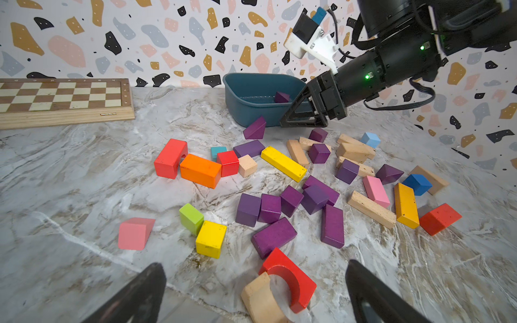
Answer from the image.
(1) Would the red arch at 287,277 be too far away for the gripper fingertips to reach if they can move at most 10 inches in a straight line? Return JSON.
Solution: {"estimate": false}
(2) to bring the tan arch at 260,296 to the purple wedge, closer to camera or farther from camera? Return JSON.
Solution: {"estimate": "farther"}
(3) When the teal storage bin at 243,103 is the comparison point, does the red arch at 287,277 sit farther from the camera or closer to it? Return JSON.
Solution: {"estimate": "closer"}
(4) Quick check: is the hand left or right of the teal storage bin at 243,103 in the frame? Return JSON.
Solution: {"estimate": "right"}
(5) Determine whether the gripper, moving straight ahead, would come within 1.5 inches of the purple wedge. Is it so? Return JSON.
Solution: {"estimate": true}
